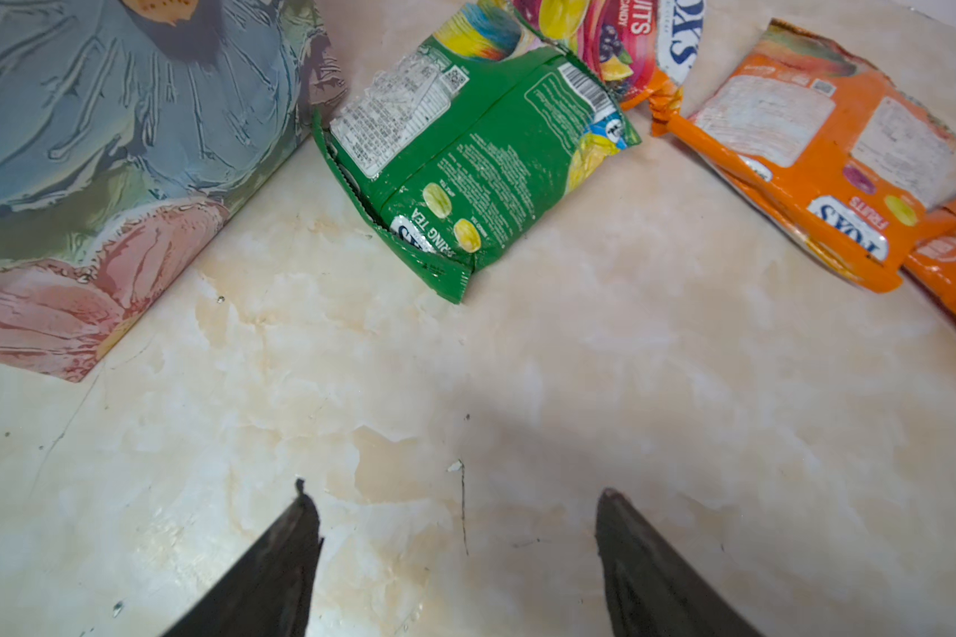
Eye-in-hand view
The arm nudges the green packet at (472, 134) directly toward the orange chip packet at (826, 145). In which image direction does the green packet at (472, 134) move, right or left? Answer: Right
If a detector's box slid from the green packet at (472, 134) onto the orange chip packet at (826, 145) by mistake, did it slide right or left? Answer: Right
